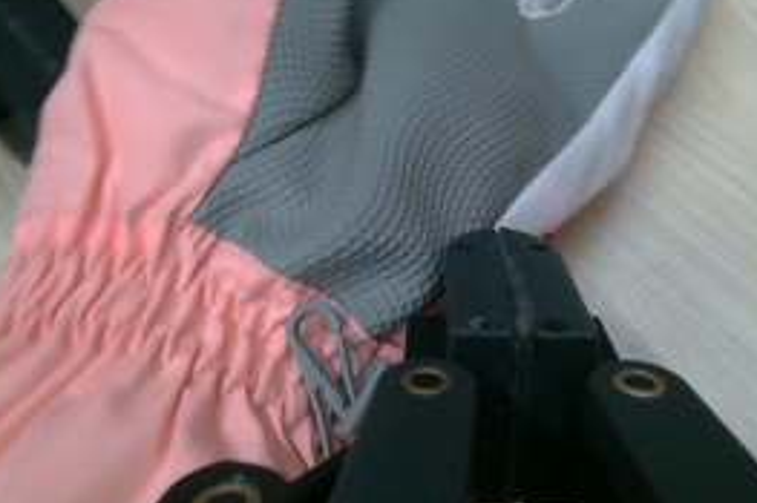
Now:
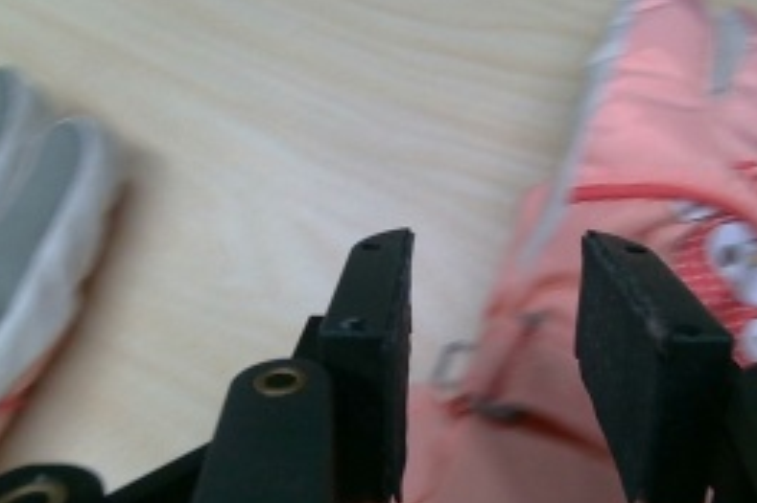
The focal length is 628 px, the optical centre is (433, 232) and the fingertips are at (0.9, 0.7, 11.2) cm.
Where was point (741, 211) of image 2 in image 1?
out of view
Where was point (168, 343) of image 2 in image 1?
[717, 230]
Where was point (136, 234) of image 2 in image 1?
[687, 80]
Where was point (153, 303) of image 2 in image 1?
[699, 172]
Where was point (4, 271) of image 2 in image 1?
[588, 65]
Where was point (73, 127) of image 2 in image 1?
out of view
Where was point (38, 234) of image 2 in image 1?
[642, 33]
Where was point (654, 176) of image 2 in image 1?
out of view
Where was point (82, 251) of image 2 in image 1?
[665, 76]
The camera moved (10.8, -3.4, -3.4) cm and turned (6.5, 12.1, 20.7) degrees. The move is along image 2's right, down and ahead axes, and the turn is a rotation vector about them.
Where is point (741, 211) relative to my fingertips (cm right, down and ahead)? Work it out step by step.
Match in image 1: out of view, so can't triangulate
Depth ≈ 14.3 cm
Right of the camera = (x − centre x) × depth / focal length = (741 − 433) × 14.3 / 628 = 7.0 cm
Down from the camera = (y − centre y) × depth / focal length = (211 − 232) × 14.3 / 628 = -0.5 cm
Offset = (right, down, depth) − fingertips = (7.0, -0.5, 14.3) − (0.9, 0.7, 11.2) = (6.1, -1.2, 3.1) cm
Between the fingers? no
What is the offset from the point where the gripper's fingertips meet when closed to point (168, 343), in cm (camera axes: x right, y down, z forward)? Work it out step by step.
Match in image 1: (717, 230)
Lens distortion: small
Corrected for the turn = (717, 230) rotated by (-6.5, -12.1, -20.7) degrees = (566, 227)
Shift in x = 566 − 168 = 398 px
Pixels from centre = 566 − 433 = 133 px
Depth = (focal length × move right − pixels from centre × move ahead) / shift = (628 × 10.8 − 133 × (-3.4)) / 398 = (6782.4 − (-452.2)) / 398 = 7234.6 / 398 = 18.2 cm
Right of the camera = (x − centre x) × depth / focal length = (168 − 433) × 18.2 / 628 = -7.7 cm
Down from the camera = (y − centre y) × depth / focal length = (343 − 232) × 18.2 / 628 = 3.2 cm
Offset = (right, down, depth) − fingertips = (-7.7, 3.2, 18.2) − (0.9, 0.7, 11.2) = (-8.6, 2.5, 7.0) cm
Between the fingers? no
